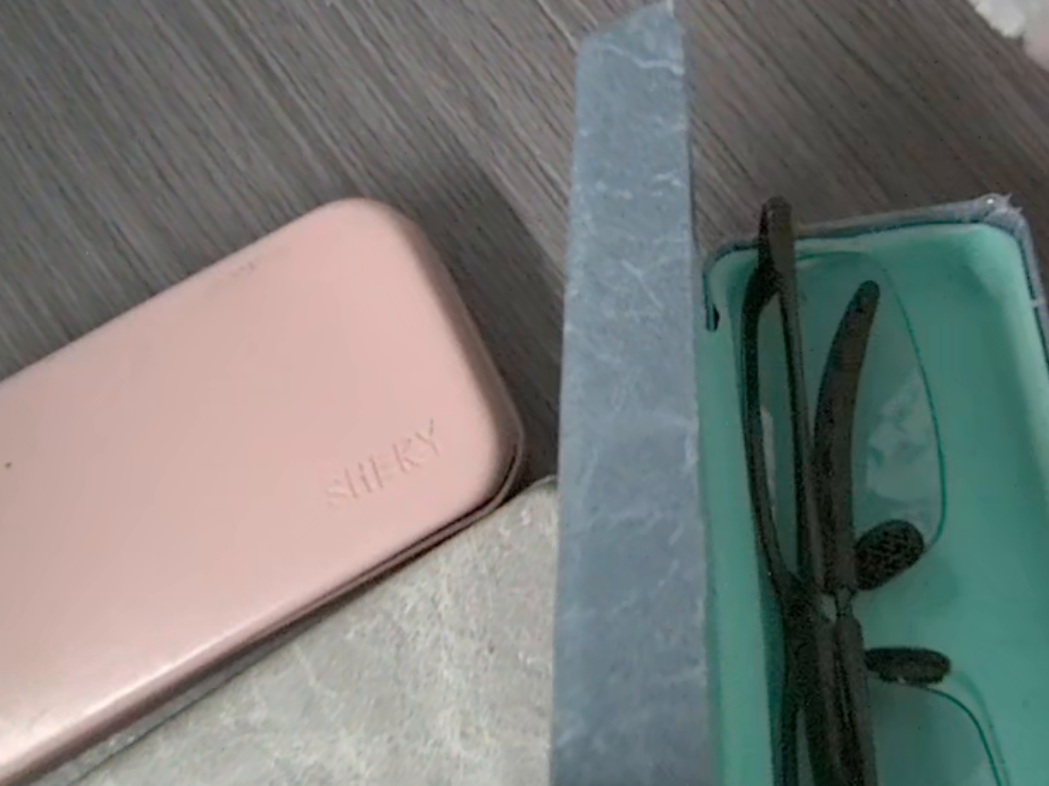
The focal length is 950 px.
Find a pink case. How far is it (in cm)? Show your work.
Position in the image: (269, 429)
Opposite edges: (5, 382), (176, 685)
Span in pixels = sqrt((176 - 5)**2 + (685 - 382)**2) = 348 px
Actual span ~ 6.7 cm
Depth = focal length * actual span / span in pixels = 950 * 6.7 / 348 = 18.3 cm
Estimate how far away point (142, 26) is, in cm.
23.9
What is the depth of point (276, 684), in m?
0.18
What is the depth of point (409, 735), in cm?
18.2
